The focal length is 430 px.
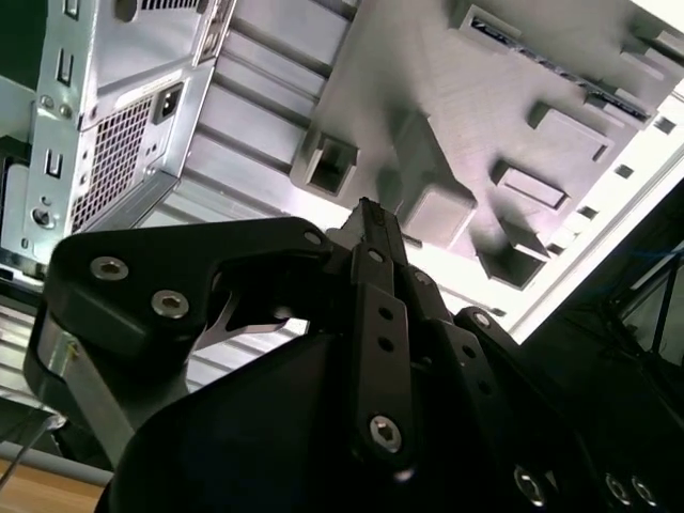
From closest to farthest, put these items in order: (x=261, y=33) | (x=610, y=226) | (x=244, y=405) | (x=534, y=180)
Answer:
(x=244, y=405), (x=261, y=33), (x=534, y=180), (x=610, y=226)

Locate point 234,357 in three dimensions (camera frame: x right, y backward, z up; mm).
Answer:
(-112, -446, -110)

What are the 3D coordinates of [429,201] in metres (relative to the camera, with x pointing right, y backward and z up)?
(0.039, -0.186, 0.023)

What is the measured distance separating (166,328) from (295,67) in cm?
26.4

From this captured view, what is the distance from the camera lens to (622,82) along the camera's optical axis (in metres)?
0.284

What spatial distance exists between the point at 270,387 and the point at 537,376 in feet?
0.235

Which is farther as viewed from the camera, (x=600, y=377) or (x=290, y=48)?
(x=600, y=377)

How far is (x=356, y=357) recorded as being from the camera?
7.9cm

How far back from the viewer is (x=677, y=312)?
1.264m

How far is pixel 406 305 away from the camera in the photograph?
118 mm

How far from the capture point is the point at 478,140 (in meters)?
0.308

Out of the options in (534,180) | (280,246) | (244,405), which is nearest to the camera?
(244,405)

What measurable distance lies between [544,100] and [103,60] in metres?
0.271

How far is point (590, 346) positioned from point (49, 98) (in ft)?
5.285

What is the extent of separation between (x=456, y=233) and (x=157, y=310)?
0.149 metres

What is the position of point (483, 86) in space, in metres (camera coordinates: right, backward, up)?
(0.098, -0.289, 0.114)

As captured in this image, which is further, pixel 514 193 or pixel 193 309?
pixel 514 193

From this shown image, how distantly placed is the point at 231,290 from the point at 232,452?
0.154 ft

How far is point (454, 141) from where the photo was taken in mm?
309

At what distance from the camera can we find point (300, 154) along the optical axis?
0.323 metres

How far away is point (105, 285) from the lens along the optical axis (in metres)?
0.074

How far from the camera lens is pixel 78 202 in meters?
0.178

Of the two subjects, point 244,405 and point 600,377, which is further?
point 600,377
